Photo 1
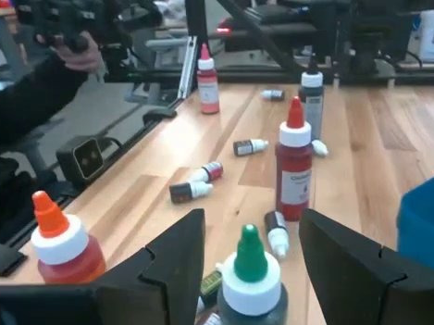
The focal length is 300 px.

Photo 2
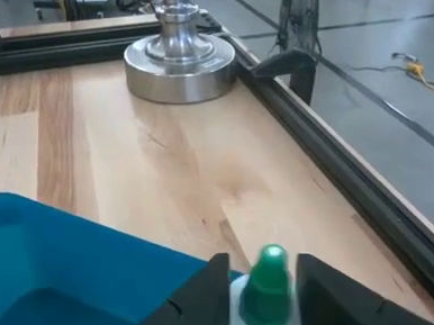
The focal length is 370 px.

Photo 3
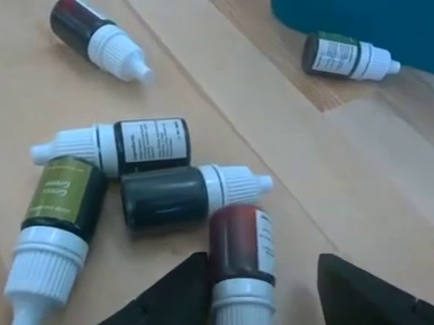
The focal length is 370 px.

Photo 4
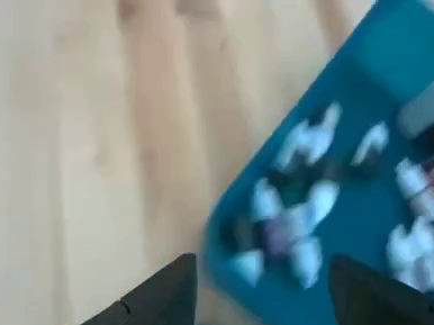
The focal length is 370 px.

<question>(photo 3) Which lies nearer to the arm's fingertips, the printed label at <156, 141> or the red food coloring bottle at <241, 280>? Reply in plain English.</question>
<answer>the red food coloring bottle</answer>
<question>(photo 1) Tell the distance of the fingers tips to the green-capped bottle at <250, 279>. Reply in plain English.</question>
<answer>Around 3.6 centimetres to the green-capped bottle at <250, 279>.</answer>
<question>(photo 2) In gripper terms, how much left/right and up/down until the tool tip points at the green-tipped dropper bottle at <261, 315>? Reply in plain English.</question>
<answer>Go 0.2 centimetres left and 0.1 centimetres down.</answer>
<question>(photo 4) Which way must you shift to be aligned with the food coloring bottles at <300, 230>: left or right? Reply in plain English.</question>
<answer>Right, that's it.</answer>
